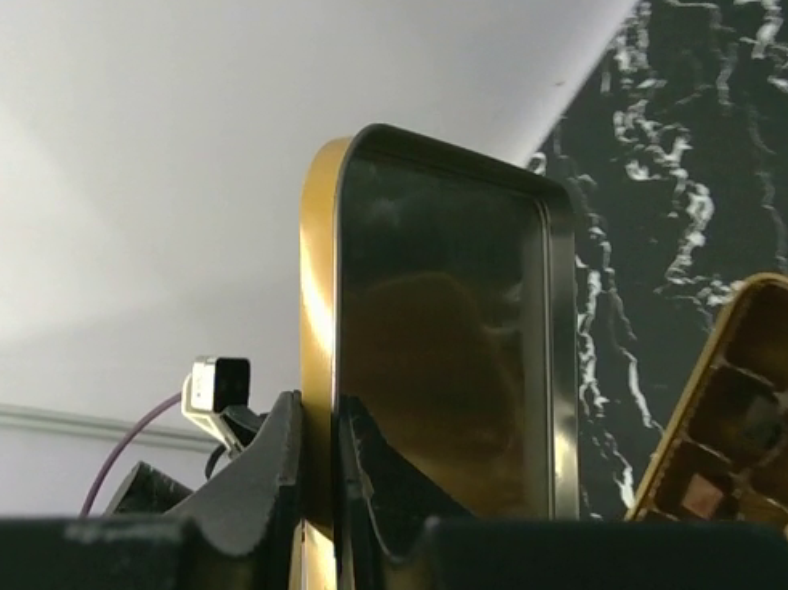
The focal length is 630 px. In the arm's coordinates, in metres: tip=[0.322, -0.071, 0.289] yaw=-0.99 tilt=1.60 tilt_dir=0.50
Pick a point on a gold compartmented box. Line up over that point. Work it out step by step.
Gold compartmented box: pixel (747, 452)
Spot straight below the gripper: right of the picture
Gap right in the picture: about -0.060 m
Gap up in the picture: about 0.071 m
Picture right, in the arm's axes = (cos(yaw), sin(yaw)) = (cos(-0.99), sin(-0.99)) = (0.549, -0.836)
Picture up, in the arm's axes = (-sin(yaw), cos(yaw)) = (0.836, 0.549)
Move = gap right * picture right + gap up * picture up = -0.060 * (0.549, -0.836) + 0.071 * (0.836, 0.549) = (0.026, 0.089) m
Target = tip + move = (0.322, -0.071) + (0.026, 0.089) = (0.348, 0.018) m
Distance to move = sqrt(0.026^2 + 0.089^2) = 0.093 m
Already lined up (within 0.02 m)? 0.093 >= 0.02, so no
